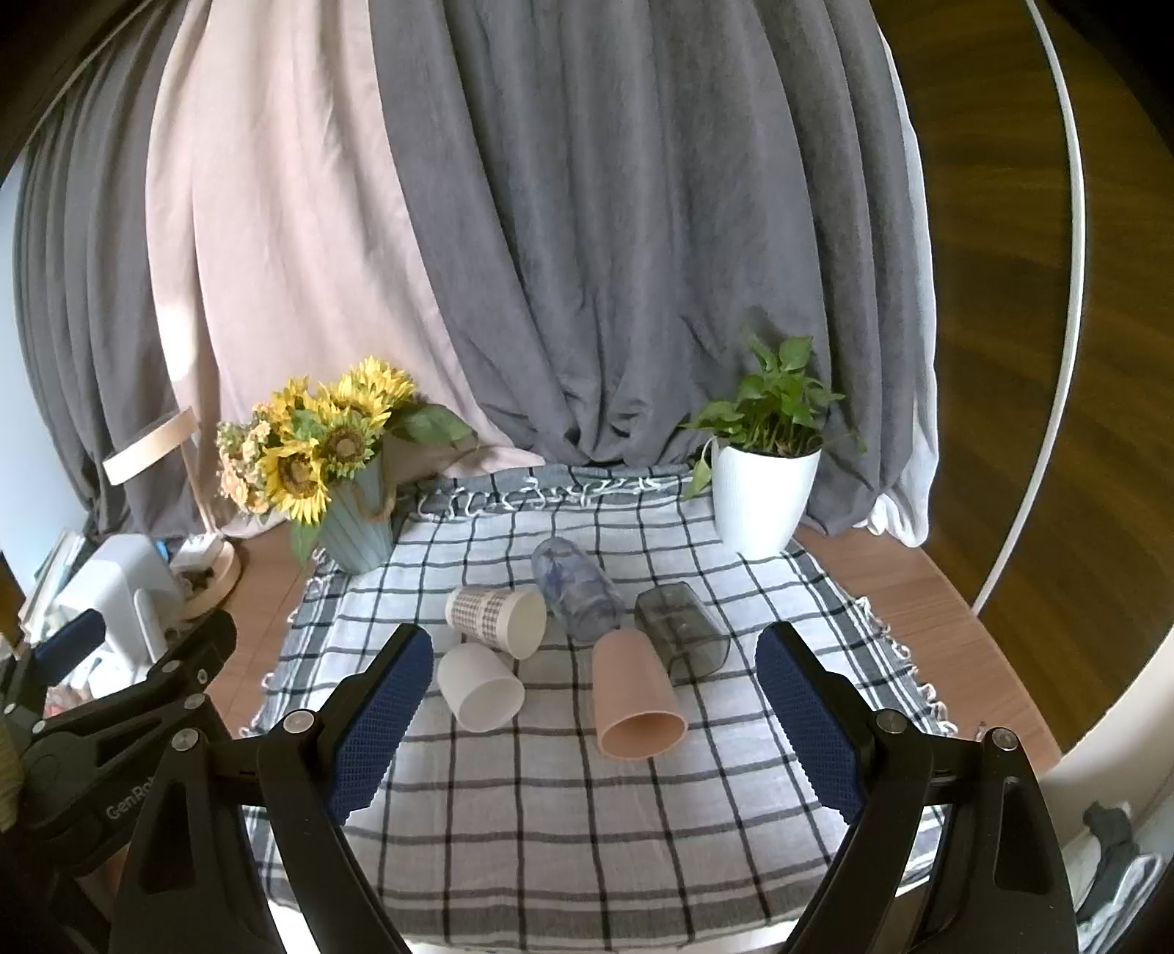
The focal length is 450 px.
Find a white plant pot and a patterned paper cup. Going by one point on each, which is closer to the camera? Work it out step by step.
White plant pot: pixel (760, 494), depth ≈ 51.3 cm
Patterned paper cup: pixel (507, 621), depth ≈ 42.1 cm
Depths: 42.1 < 51.3
Closer: patterned paper cup
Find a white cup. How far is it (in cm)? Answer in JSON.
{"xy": [483, 693], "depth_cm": 36.0}
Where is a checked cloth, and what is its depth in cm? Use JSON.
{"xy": [507, 839], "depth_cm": 28.8}
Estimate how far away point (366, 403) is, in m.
0.494
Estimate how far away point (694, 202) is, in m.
0.503
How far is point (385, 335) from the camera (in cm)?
55.3
